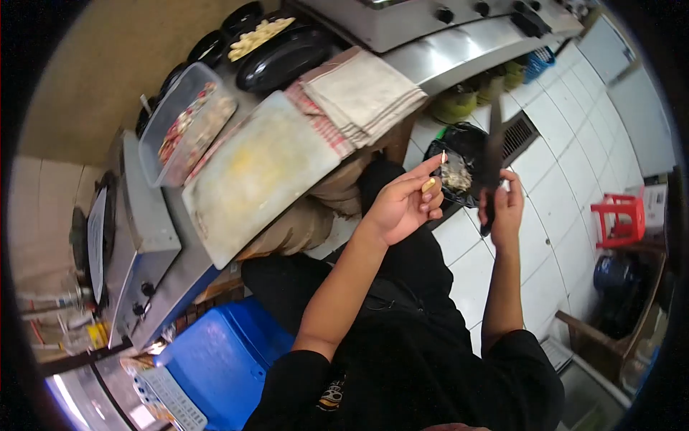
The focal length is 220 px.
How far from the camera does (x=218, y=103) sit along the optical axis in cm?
38.9

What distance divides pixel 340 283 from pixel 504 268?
287 millimetres

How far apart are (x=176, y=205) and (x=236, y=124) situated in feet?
0.811

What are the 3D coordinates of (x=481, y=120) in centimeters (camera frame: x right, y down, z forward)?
(71.0, -52.9, 88.4)

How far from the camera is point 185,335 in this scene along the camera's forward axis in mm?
599

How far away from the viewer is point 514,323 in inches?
11.28

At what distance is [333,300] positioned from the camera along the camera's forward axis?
1.113 feet

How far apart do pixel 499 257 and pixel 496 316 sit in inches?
4.55

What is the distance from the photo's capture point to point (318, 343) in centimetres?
33.8

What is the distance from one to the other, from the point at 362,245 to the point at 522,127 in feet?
4.268

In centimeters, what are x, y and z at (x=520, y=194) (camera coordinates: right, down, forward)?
(28.3, -4.5, 26.6)

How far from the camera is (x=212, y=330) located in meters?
0.575

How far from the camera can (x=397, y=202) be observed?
28.8cm

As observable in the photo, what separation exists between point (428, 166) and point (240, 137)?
0.370 metres

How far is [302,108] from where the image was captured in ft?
1.239

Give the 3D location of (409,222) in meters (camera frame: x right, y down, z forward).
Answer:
(0.098, -0.001, 0.319)

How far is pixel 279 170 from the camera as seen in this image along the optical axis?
1.261 ft

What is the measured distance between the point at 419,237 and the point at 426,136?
964mm
